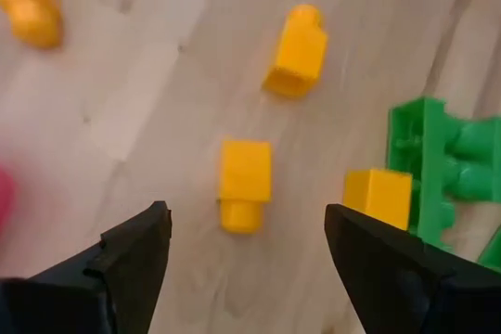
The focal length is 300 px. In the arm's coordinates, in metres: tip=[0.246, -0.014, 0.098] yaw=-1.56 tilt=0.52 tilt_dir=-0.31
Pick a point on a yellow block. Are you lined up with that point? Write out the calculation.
Yellow block: at (244, 184)
Spot straight below the gripper: (207, 218)
Error right in the picture ≈ 0.019 m
Error up in the picture ≈ 0.023 m
Picture right, in the arm's axes = (cos(yaw), sin(yaw)) = (cos(-1.56), sin(-1.56)) = (0.011, -1.000)
Picture up, in the arm's axes = (-sin(yaw), cos(yaw)) = (1.000, 0.011)
Move = error right × picture right + error up × picture up = 0.019 × (0.011, -1.000) + 0.023 × (1.000, 0.011) = (0.023, -0.019) m
Target = tip + move = (0.246, -0.014) + (0.023, -0.019) = (0.269, -0.033) m
Distance to move = √(0.023² + (-0.019)²) = 0.030 m
Lined up (within 0.02 m)? 0.030 ≥ 0.02, so no
